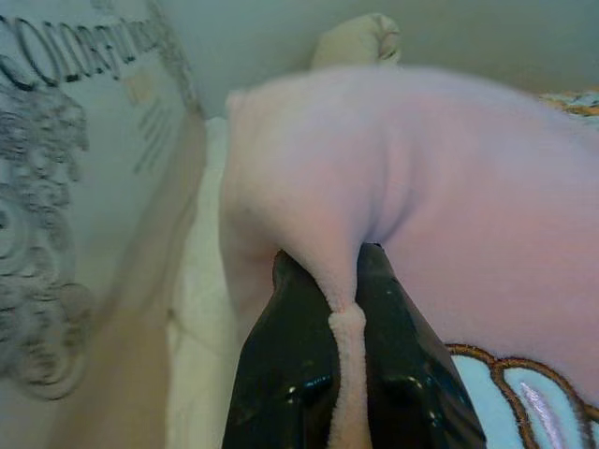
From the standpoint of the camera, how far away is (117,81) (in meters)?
0.519

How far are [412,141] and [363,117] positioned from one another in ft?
0.055

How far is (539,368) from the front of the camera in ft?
0.292

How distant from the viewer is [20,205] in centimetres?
25.6

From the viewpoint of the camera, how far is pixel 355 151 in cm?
9.7

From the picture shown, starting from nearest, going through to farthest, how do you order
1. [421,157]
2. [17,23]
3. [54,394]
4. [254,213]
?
[254,213] < [421,157] < [54,394] < [17,23]

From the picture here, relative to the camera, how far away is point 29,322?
234 mm

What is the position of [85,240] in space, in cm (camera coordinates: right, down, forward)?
(-18.4, 1.3, 32.5)

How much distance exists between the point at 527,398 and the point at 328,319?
0.053 meters

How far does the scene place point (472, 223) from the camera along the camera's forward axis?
10.8 centimetres

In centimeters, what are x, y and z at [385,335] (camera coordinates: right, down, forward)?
(1.3, 1.8, 6.2)

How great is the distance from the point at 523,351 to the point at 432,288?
2.5 cm

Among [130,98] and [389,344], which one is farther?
[130,98]

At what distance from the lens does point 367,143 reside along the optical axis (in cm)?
10.3

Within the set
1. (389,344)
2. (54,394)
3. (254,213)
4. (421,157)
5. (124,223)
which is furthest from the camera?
(124,223)

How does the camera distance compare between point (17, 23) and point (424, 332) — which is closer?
point (424, 332)

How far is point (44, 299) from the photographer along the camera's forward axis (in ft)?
0.828

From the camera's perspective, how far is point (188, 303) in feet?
1.555

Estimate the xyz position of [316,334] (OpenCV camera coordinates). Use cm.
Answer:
(0.2, 1.7, 6.1)

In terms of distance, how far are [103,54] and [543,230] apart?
556 mm

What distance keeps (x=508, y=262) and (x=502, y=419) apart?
41 mm

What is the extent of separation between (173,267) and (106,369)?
8.87 inches

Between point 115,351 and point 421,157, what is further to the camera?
point 115,351
